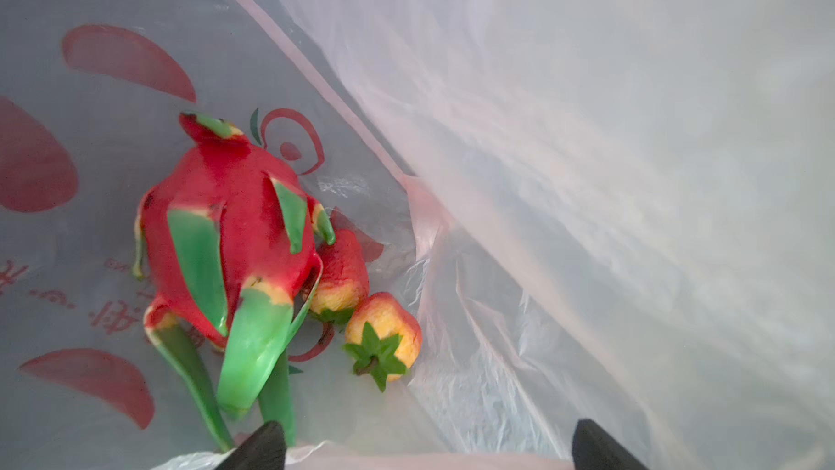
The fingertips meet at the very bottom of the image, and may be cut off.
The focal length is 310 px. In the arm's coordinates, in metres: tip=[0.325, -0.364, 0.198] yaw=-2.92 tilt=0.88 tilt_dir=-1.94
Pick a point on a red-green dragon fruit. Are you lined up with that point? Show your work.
Red-green dragon fruit: at (231, 248)
Where the gripper would land if lowered straight down: (296, 385)
Gap right in the image ≈ -0.056 m
Gap up in the image ≈ 0.075 m
Image right, in the arm's axes = (cos(yaw), sin(yaw)) = (cos(-2.92), sin(-2.92)) = (-0.976, -0.220)
Image up, in the arm's axes = (-sin(yaw), cos(yaw)) = (0.220, -0.976)
Move = gap right · image right + gap up · image up = -0.056 · (-0.976, -0.220) + 0.075 · (0.220, -0.976) = (0.071, -0.061) m
Target = tip + move = (0.325, -0.364) + (0.071, -0.061) = (0.396, -0.425) m
Length of the move = √(0.071² + (-0.061)²) = 0.094 m
Lined up (within 0.02 m)? 0.094 ≥ 0.02, so no
